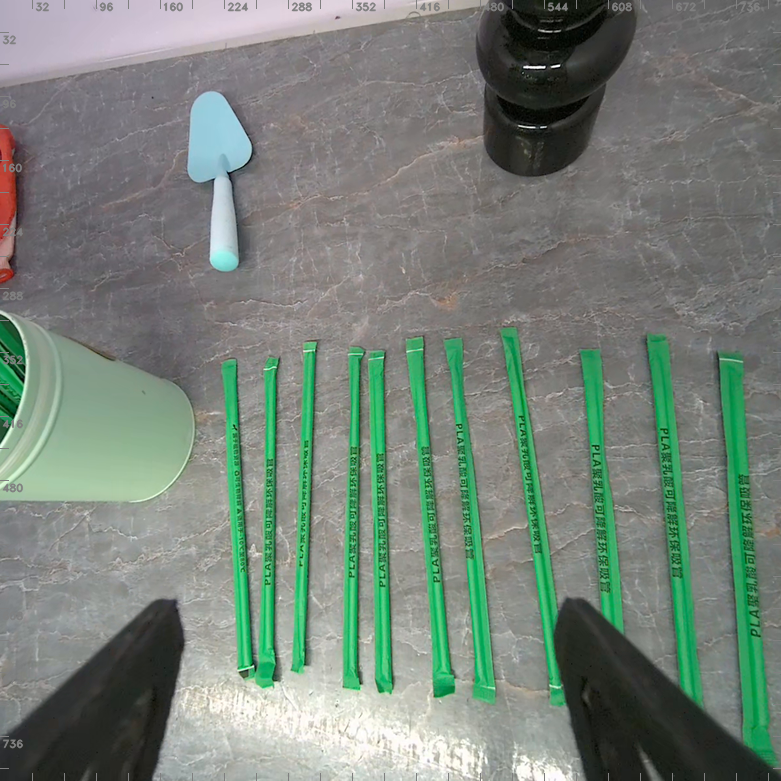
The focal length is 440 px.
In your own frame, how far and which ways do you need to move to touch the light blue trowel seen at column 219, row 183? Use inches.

left by 5.8 inches, then up by 2.2 inches, then forward by 16.2 inches

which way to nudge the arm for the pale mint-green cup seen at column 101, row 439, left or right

left

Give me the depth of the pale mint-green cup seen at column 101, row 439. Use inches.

12.0 inches

